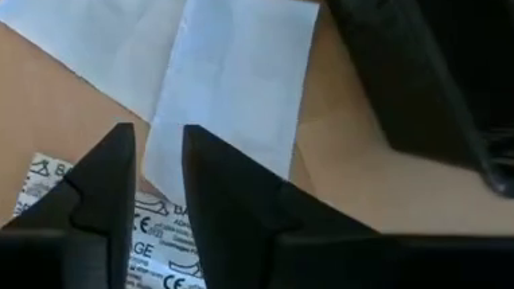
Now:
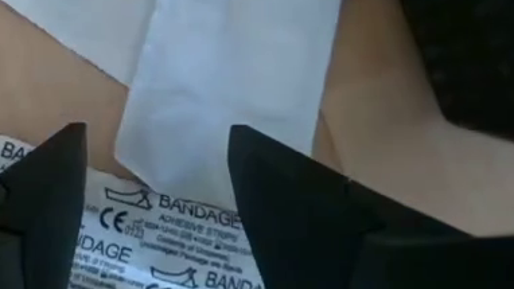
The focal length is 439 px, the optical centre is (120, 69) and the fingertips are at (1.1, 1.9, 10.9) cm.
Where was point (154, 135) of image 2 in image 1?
[170, 158]
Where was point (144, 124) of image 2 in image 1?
[162, 150]
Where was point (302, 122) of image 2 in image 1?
[281, 150]
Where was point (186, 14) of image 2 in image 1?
[192, 67]
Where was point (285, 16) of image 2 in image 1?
[264, 69]
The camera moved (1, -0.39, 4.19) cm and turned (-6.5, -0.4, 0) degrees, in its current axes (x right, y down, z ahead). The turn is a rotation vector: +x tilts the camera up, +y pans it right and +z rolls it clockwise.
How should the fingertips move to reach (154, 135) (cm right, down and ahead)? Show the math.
In image 1: (170, 158)
Lens distortion: small
Without the rotation = (170, 158) rotated by (6.5, 0.4, 0) degrees = (172, 107)
Disparity in y = 107 − 135 = -28 px
Pixels from centre = 107 − 69 = 38 px
Depth = (focal length × move down − pixels from centre × move ahead) ÷ disparity = (439 × (-0.39) − 38 × 4.19) ÷ (-28) = (-171.21 − 159.22) ÷ (-28) = -330.43 ÷ (-28) = 11.8 cm
Right of the camera = (x − centre x) × depth ÷ focal length = (154 − 120) × 11.8 ÷ 439 = 0.9 cm
Down from the camera = (y − centre y) × depth ÷ focal length = (135 − 69) × 11.8 ÷ 439 = 1.8 cm
Offset = (right, down, depth) − fingertips = (0.9, 1.8, 11.8) − (1.1, 1.9, 10.9) = (-0.2, -0.1, 0.9) cm
Between the fingers? maybe
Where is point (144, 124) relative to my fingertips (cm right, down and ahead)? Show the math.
In image 1: (162, 150)
Lens distortion: small
Without the rotation = (162, 150) rotated by (6.5, 0.4, 0) degrees = (164, 99)
Disparity in y = 99 − 124 = -25 px
Pixels from centre = 99 − 69 = 30 px
Depth = (focal length × move down − pixels from centre × move ahead) ÷ disparity = (439 × (-0.39) − 30 × 4.19) ÷ (-25) = (-171.21 − 125.7) ÷ (-25) = -296.91 ÷ (-25) = 11.9 cm
Right of the camera = (x − centre x) × depth ÷ focal length = (144 − 120) × 11.9 ÷ 439 = 0.7 cm
Down from the camera = (y − centre y) × depth ÷ focal length = (124 − 69) × 11.9 ÷ 439 = 1.5 cm
Offset = (right, down, depth) − fingertips = (0.7, 1.5, 11.9) − (1.1, 1.9, 10.9) = (-0.4, -0.4, 1.0) cm
Between the fingers? maybe
